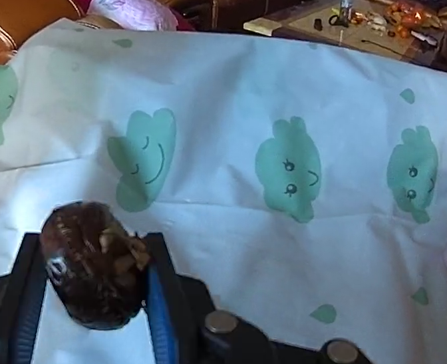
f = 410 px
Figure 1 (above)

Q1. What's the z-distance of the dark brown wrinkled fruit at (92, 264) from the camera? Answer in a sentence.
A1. The dark brown wrinkled fruit at (92, 264) is at a depth of 9.4 centimetres.

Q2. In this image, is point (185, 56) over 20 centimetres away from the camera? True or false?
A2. True.

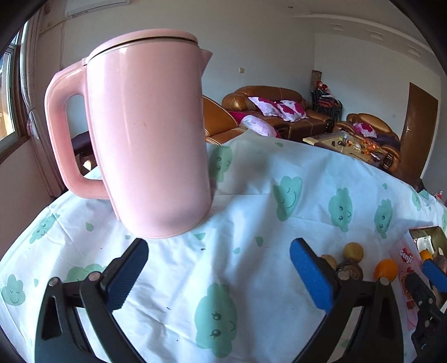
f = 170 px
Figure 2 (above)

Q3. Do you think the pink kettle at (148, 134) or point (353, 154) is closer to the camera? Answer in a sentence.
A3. From the camera's viewpoint, the closer of the pink kettle at (148, 134) and point (353, 154) is the pink kettle at (148, 134).

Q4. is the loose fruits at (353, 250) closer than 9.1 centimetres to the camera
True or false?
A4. False.

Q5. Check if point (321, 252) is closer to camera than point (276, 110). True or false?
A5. True.

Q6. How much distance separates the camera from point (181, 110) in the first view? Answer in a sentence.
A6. Point (181, 110) in the first view lies at roughly 24.2 centimetres from the camera.

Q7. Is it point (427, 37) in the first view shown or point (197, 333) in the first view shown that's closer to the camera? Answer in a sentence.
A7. Between point (197, 333) in the first view shown and point (427, 37) in the first view shown, the nearer to the camera turns out to be point (197, 333) in the first view shown.

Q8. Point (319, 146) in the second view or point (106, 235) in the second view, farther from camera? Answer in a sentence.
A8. Ranking point (319, 146) in the second view and point (106, 235) in the second view by depth, the farther comes out as point (319, 146) in the second view.

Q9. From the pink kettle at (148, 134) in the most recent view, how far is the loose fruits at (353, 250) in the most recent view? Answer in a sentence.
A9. The pink kettle at (148, 134) in the most recent view and the loose fruits at (353, 250) in the most recent view are 24.3 centimetres apart.

